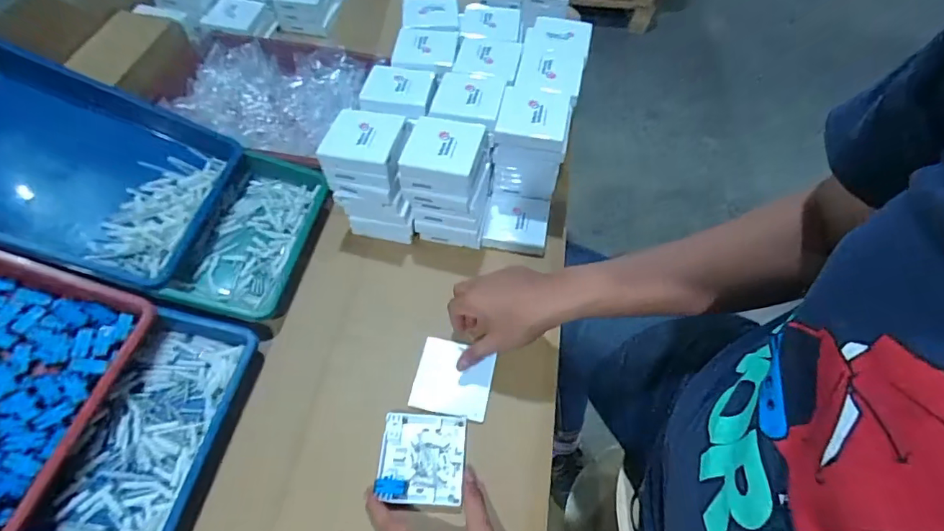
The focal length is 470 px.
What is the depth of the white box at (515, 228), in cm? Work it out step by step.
Edges: (485, 217), (547, 228)
Physical size ≈ 9.0 cm
Size in pixels = √((547 − 485)² + (228 − 217)²) = 63 px
Distance = focal length × physical size / size in pixels = 470 × 9.0 / 63 = 67.1 cm
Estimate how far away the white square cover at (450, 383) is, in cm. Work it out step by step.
Edges: (416, 372), (490, 389)
Physical size ≈ 8.9 cm
Size in pixels = √((490 − 416)² + (389 − 372)²) = 76 px
Distance = focal length × physical size / size in pixels = 470 × 8.9 / 76 = 55.0 cm
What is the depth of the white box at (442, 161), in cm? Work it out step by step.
Edges: (402, 150), (481, 160)
Physical size ≈ 9.6 cm
Size in pixels = √((481 − 402)² + (160 − 150)²) = 80 px
Distance = focal length × physical size / size in pixels = 470 × 9.6 / 80 = 56.4 cm
